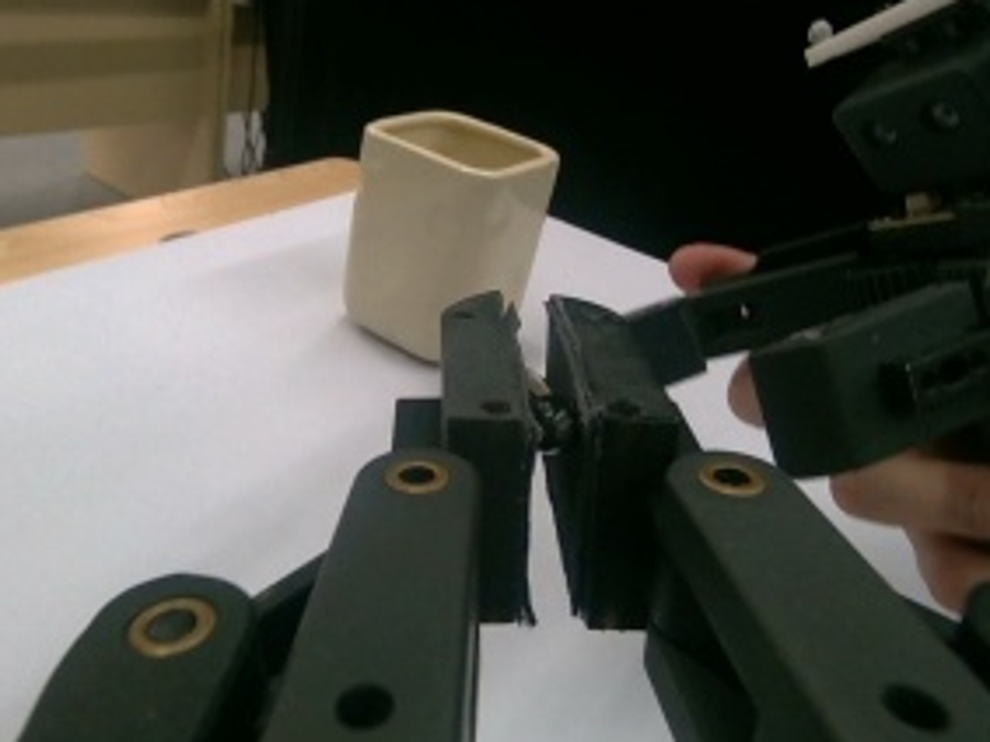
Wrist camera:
Q: Tell me the actual length of the cup.
A) 0.13 metres
B) 0.24 metres
A: A
Q: 0.06 metres of clearance, enough for the cup?
A) No
B) Yes
A: A
